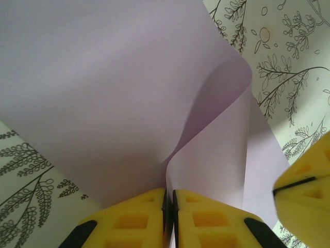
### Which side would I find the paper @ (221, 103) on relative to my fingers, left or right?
right

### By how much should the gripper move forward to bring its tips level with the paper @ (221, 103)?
3.3 cm

